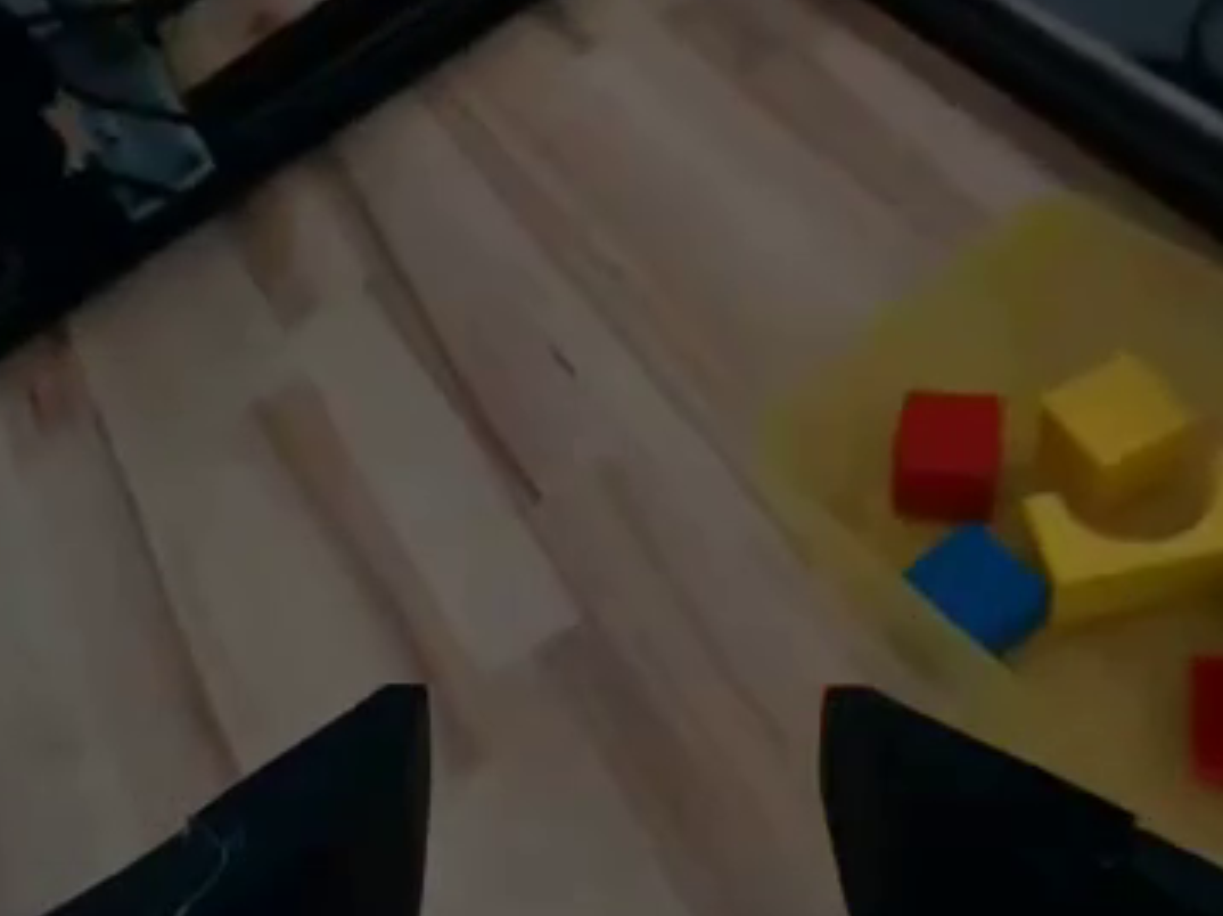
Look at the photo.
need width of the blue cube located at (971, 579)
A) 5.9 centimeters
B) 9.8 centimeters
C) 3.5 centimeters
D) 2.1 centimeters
C

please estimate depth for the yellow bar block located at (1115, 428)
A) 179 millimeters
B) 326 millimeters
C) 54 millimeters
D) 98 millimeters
B

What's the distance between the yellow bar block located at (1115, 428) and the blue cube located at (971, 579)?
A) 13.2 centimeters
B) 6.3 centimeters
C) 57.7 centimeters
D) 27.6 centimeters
B

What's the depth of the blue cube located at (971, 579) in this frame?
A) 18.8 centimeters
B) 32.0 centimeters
B

